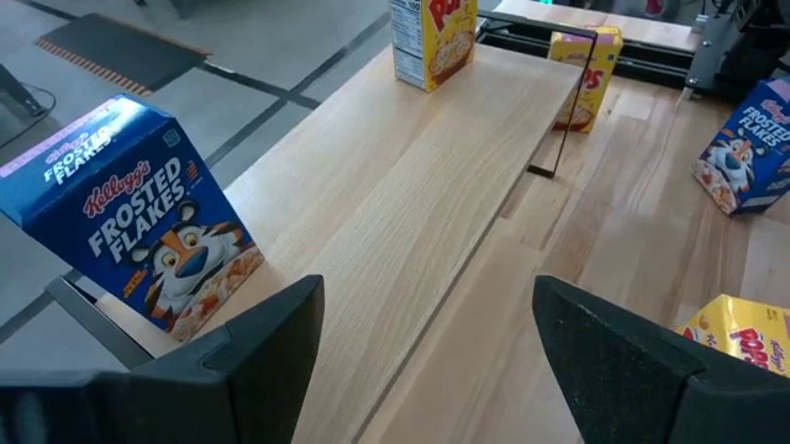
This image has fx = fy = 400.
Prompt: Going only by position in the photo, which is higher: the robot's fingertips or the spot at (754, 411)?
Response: the robot's fingertips

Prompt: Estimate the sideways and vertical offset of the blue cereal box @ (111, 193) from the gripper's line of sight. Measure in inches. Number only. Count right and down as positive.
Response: [-5.2, -0.4]

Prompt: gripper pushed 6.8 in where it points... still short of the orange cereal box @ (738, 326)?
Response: nope

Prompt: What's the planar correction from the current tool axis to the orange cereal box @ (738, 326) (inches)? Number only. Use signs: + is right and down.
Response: [7.6, 3.2]

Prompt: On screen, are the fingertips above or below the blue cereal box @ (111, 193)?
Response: below

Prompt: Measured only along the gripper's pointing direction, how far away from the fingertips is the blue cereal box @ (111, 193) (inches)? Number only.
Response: 2.7

